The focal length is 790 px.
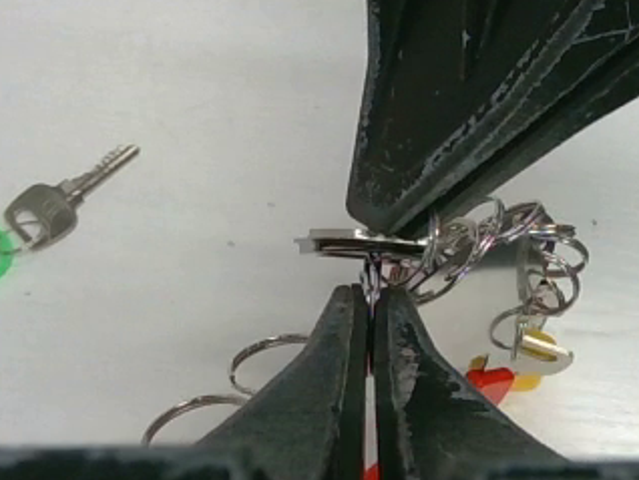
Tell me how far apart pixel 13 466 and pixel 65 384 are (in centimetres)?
23.8

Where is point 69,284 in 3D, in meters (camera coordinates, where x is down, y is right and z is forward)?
(0.015, -0.085, 0.277)

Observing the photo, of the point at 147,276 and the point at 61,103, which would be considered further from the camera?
the point at 61,103

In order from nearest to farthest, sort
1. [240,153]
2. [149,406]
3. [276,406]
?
[276,406] → [149,406] → [240,153]

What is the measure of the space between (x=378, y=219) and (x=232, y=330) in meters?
0.139

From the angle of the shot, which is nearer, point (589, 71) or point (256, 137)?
point (589, 71)

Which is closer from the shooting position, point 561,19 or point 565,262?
point 561,19

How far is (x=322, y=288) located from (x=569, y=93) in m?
0.171

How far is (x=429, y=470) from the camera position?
2.71 inches

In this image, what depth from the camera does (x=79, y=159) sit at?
0.984 feet

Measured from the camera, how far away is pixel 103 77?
1.042 ft

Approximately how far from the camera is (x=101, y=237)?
284 millimetres

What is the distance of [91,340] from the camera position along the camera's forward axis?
10.51 inches

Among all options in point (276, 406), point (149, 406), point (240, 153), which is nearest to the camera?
point (276, 406)

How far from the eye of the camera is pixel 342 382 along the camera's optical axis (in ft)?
0.322

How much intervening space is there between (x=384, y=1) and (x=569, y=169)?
17.8cm

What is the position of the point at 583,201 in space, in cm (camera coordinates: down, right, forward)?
(-1.4, 9.6, 27.9)

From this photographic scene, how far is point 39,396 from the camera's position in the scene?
0.259 m

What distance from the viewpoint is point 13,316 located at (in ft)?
0.895

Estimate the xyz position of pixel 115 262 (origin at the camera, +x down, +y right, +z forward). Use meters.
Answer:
(0.007, -0.070, 0.280)

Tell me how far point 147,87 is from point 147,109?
0.44 inches

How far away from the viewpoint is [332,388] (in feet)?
0.314
